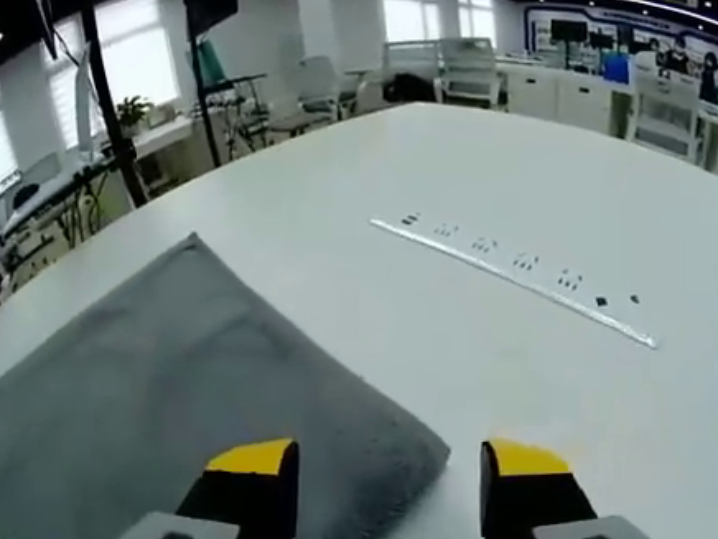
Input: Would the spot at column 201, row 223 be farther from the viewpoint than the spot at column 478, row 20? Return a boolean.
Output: False
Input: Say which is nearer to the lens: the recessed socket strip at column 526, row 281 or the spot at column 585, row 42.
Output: recessed socket strip at column 526, row 281
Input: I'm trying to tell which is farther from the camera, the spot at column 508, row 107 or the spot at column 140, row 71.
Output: spot at column 140, row 71
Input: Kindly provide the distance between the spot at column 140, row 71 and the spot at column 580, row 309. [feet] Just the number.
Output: 15.4
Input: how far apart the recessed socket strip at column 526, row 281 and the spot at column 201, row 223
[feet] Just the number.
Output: 1.3
